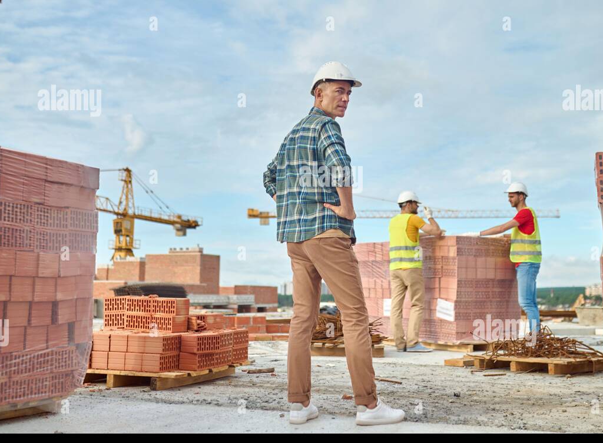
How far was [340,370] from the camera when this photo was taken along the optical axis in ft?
22.1

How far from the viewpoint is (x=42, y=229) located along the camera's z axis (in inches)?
168

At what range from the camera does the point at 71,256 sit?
4450mm

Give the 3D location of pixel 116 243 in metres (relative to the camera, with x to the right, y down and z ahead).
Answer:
(-17.25, 1.99, 55.53)

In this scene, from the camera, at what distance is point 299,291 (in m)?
3.93

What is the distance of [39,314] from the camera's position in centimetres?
425

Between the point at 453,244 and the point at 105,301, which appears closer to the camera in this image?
the point at 105,301

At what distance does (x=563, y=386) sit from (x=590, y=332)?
863cm

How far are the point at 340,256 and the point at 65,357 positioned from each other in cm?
226

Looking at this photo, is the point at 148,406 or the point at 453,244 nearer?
the point at 148,406

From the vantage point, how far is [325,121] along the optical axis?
382 centimetres

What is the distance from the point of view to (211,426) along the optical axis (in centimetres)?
383

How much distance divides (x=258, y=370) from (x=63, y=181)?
3236 mm

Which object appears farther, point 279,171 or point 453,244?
point 453,244

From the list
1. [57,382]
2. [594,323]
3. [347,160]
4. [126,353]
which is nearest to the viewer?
[347,160]

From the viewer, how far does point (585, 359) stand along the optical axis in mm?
6374

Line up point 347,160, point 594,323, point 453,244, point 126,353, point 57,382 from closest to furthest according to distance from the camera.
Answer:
1. point 347,160
2. point 57,382
3. point 126,353
4. point 453,244
5. point 594,323

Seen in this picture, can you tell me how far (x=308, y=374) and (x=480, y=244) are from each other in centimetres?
569

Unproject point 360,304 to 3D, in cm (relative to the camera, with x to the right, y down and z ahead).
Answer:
(38, 54, 375)

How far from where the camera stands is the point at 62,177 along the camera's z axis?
14.5 ft

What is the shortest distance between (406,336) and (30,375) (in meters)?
6.31

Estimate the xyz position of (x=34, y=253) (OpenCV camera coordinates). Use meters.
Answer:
(-1.88, 0.22, 4.21)
